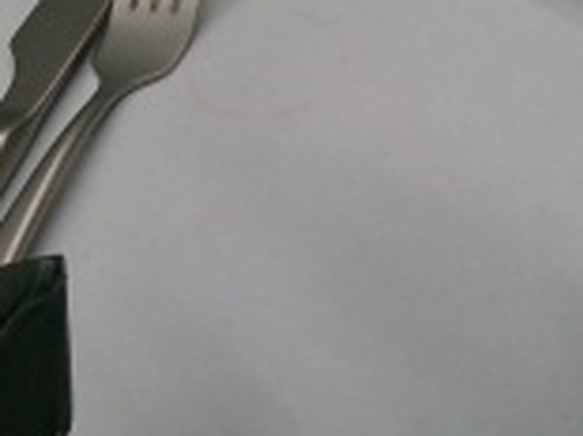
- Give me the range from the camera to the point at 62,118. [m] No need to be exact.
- Looks like 0.19 metres.
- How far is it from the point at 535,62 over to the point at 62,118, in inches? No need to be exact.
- My estimate is 4 inches.
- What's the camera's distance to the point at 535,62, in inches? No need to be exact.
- Looks like 7 inches.
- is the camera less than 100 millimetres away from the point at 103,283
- no
